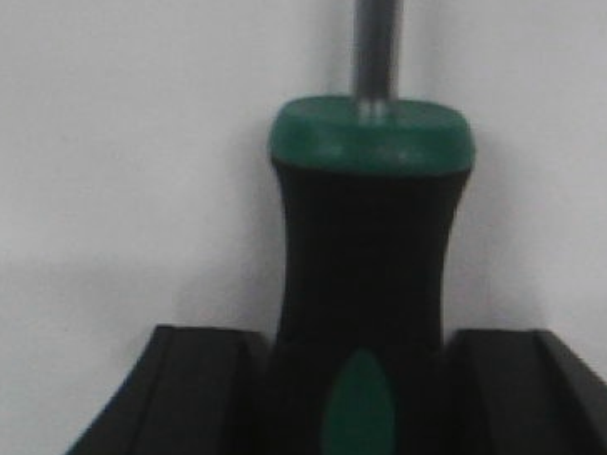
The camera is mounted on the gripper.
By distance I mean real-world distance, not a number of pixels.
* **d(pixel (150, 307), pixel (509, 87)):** 0.06 m
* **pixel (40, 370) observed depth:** 0.11 m
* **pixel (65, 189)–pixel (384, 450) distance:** 0.05 m
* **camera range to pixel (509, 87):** 0.10 m
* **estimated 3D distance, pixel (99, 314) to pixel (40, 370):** 0.01 m
